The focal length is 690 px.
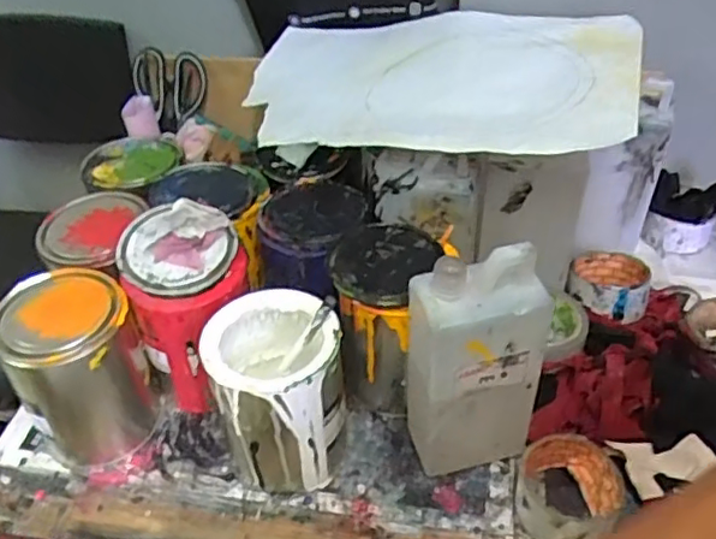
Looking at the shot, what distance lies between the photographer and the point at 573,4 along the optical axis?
770 millimetres

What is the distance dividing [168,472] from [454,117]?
0.413m

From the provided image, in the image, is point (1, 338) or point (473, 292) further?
point (1, 338)

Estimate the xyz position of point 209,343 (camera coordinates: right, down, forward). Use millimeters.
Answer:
(-117, 58, 546)

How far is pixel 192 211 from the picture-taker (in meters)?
0.616

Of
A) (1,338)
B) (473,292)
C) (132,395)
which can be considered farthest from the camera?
(132,395)

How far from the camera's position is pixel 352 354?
0.630 metres

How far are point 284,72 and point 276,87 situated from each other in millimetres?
46

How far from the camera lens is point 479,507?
0.584 meters

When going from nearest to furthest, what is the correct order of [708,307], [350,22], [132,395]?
[132,395] → [708,307] → [350,22]

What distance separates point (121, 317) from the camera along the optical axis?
0.571m

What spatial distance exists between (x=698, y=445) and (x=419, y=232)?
304 mm

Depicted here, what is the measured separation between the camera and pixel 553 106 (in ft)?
2.058

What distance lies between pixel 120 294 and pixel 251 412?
0.159m

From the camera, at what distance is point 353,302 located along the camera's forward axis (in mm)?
579

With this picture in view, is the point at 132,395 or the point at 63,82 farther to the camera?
the point at 63,82

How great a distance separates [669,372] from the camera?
0.635 meters

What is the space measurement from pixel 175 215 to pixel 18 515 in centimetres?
28.9

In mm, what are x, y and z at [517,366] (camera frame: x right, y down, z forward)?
(122, 74, 533)

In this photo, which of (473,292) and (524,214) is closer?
(473,292)

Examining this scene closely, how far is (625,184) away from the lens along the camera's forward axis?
73.1 cm

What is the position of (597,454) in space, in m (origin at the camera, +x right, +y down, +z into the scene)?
(0.200, 0.154, 0.579)

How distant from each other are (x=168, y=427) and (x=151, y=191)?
227mm
